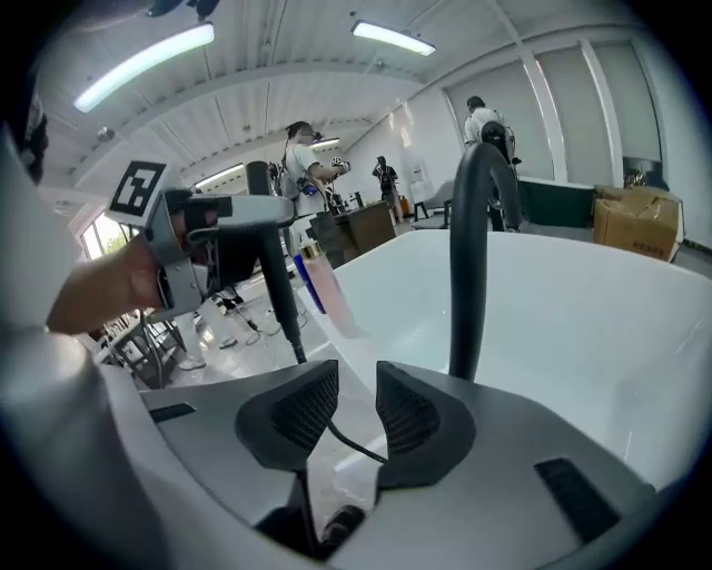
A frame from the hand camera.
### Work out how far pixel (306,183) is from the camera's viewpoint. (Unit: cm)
Around 116.9 cm.

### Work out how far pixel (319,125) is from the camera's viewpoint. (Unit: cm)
Around 301.8 cm.

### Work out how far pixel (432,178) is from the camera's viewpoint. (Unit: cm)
Around 318.9 cm.

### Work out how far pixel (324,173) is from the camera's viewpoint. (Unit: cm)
Around 117.2 cm.

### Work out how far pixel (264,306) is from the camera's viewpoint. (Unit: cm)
Around 218.5 cm.

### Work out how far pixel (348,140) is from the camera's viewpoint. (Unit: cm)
Around 420.1 cm.

